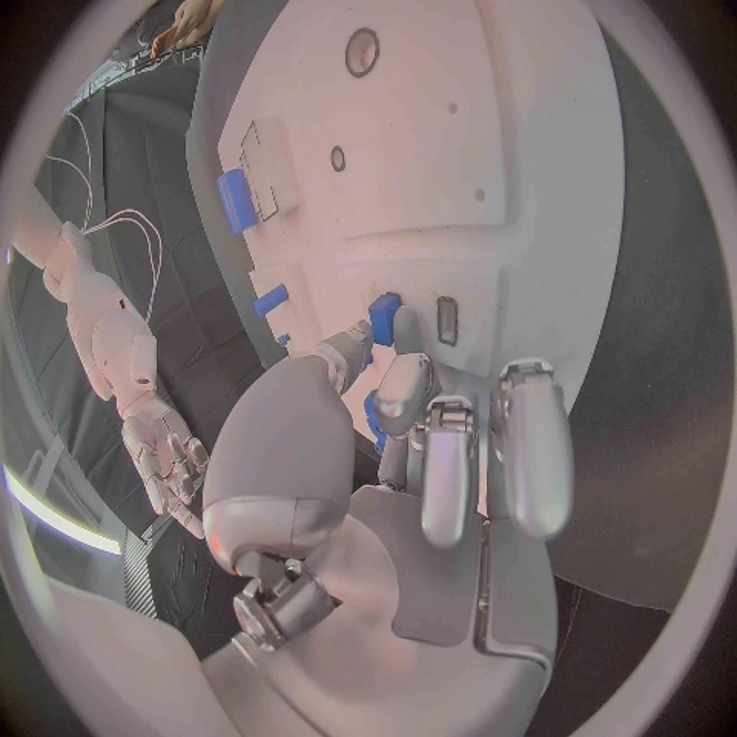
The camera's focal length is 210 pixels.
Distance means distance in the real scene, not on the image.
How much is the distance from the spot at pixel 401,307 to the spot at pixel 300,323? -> 155 mm
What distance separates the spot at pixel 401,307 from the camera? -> 121 mm
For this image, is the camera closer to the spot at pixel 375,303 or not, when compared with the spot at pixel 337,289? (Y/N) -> Y
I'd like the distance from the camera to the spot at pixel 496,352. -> 105 mm
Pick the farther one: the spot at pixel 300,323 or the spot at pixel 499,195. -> the spot at pixel 300,323
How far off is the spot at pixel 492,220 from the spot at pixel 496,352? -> 59 mm
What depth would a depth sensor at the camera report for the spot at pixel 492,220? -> 69 mm
